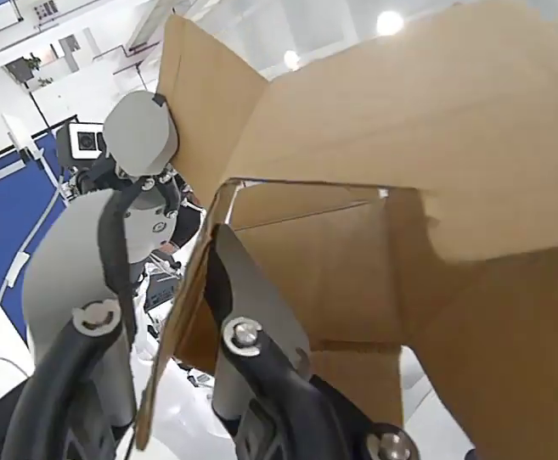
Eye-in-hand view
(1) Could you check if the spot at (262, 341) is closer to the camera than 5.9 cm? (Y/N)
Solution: N
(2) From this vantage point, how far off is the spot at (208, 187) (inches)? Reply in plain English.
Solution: The range from the camera to the spot at (208, 187) is 8.6 in.
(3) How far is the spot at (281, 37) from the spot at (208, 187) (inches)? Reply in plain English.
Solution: Straight-line distance, the spot at (281, 37) to the spot at (208, 187): 244.1 in.
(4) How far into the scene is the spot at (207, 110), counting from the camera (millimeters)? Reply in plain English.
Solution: The spot at (207, 110) lies at roughly 207 mm from the camera.
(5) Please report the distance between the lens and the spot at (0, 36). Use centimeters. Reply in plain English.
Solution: Relative to the camera, the spot at (0, 36) sits at a depth of 519.6 cm.
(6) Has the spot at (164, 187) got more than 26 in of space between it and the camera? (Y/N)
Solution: N
